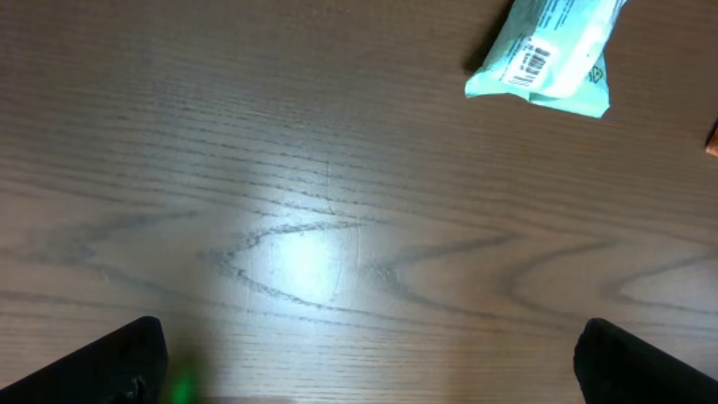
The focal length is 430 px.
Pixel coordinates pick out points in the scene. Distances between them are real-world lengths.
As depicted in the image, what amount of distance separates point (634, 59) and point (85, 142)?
333 millimetres

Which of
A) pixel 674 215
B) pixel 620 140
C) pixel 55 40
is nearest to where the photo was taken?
pixel 55 40

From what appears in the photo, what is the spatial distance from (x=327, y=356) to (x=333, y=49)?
22.8 cm

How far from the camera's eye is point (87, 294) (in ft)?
0.932

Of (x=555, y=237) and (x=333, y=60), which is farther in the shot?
(x=555, y=237)

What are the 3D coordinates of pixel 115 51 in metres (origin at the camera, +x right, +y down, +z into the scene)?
(-0.126, -0.078, 0.223)

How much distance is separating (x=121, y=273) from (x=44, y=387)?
24.0cm

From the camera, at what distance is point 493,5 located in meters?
0.239

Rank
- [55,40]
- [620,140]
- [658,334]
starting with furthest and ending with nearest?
1. [658,334]
2. [620,140]
3. [55,40]

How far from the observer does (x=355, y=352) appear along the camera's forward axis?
341mm

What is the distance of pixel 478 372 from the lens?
0.371m

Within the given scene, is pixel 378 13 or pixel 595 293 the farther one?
pixel 595 293

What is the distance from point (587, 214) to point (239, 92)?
0.836ft

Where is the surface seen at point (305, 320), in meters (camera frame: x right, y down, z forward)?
(-0.039, 0.087, 0.320)

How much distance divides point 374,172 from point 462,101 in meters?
0.069

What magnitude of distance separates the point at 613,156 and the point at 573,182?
32 mm

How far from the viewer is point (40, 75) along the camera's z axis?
8.77 inches

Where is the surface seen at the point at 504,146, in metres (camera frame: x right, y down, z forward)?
(0.095, -0.036, 0.279)

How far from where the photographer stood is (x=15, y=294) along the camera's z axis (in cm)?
27.7

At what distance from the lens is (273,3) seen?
0.223 meters

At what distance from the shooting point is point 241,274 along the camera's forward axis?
0.295m

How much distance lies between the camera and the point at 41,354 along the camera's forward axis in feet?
0.985

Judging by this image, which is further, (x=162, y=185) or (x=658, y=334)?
(x=658, y=334)
